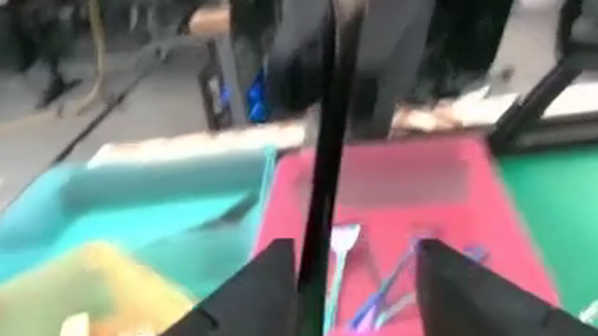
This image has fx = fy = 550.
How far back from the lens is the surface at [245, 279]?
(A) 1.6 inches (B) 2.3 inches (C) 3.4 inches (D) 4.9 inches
C
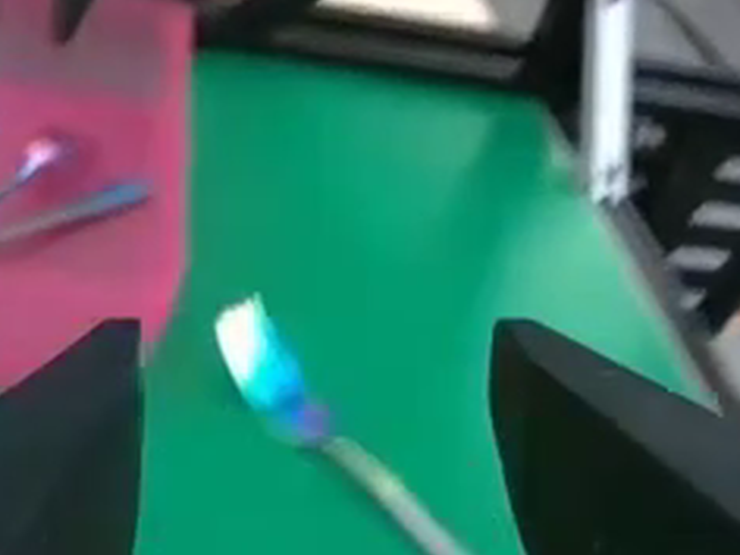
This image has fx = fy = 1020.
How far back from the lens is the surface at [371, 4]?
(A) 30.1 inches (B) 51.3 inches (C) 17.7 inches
A
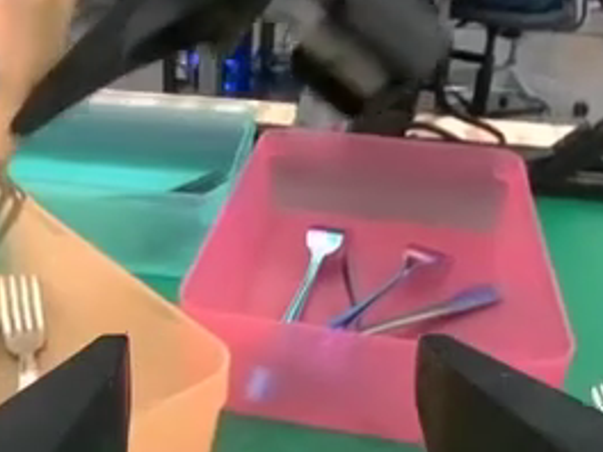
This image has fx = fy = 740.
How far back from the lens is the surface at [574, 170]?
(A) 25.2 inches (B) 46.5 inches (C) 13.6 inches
A
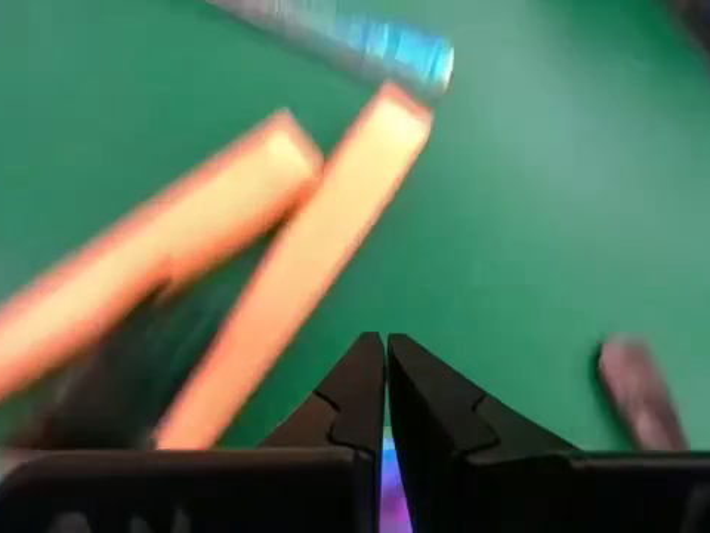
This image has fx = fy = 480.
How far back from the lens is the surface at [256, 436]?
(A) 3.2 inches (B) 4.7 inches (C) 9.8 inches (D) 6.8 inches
B
